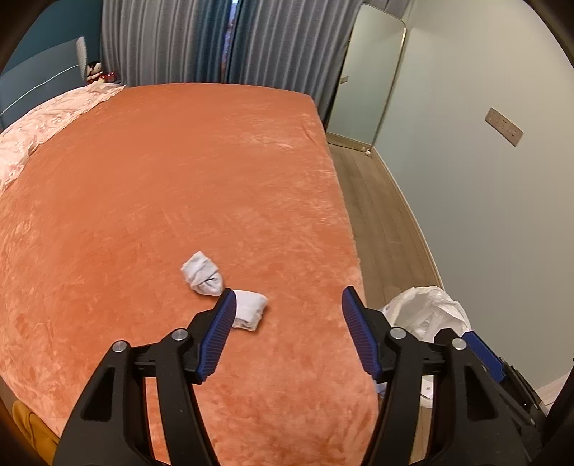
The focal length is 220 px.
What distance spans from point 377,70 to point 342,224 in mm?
1840

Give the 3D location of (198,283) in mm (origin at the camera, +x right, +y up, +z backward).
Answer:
(-134, -76, -307)

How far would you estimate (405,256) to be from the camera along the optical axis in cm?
117.3

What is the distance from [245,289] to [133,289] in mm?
201

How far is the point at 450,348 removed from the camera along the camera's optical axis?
6.3 centimetres

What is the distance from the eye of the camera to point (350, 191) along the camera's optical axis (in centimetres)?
146.4

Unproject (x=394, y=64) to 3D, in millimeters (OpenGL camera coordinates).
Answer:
(962, 1523, -1385)

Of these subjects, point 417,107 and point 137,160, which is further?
point 417,107

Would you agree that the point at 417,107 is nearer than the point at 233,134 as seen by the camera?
No

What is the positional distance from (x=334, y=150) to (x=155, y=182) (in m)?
1.676

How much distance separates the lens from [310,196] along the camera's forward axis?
21.30 inches

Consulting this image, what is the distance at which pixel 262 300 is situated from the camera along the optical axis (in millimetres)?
316

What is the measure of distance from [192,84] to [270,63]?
727 mm

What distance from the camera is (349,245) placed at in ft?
1.549

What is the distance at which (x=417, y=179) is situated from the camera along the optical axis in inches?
51.55

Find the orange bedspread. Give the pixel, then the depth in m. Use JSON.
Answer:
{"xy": [179, 172], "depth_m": 0.514}

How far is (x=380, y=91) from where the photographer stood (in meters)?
1.595

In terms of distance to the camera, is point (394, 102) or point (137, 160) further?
point (394, 102)
